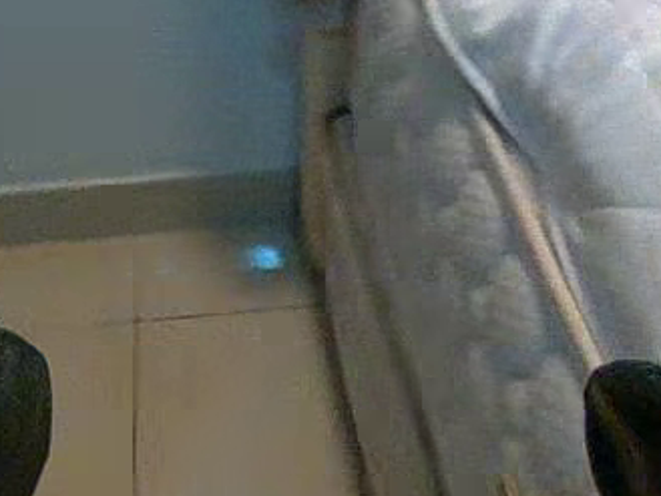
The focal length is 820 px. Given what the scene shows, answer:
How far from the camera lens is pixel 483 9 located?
1.660 feet

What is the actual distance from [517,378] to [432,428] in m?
0.165

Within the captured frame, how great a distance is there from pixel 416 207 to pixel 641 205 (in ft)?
0.802

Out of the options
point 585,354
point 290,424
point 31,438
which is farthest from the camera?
point 290,424

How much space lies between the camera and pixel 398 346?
68.0cm

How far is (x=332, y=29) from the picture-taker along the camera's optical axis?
0.839 meters

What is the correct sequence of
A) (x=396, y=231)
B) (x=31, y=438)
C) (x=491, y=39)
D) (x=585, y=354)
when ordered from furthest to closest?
1. (x=396, y=231)
2. (x=491, y=39)
3. (x=585, y=354)
4. (x=31, y=438)

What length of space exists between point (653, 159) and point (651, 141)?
0.011 m

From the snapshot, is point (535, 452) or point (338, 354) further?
point (338, 354)

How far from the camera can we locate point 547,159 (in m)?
0.426

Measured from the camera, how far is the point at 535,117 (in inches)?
17.41

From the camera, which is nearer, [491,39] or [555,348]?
[555,348]

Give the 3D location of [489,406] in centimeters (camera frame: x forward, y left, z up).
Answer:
(46.1, -8.8, -9.0)

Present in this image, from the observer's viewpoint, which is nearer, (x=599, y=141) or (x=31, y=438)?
(x=31, y=438)

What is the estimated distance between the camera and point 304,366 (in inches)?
37.79

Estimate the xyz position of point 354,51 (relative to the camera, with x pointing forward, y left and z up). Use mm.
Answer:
(788, -21, 183)

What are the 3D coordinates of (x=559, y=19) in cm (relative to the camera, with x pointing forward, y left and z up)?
(45.5, -12.1, 12.1)

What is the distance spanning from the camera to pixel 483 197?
0.478m

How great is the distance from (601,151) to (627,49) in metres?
0.058

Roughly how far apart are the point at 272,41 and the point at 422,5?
440 mm

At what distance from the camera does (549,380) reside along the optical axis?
15.43 inches

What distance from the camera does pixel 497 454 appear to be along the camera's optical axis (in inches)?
17.80

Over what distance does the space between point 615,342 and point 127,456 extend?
653 mm
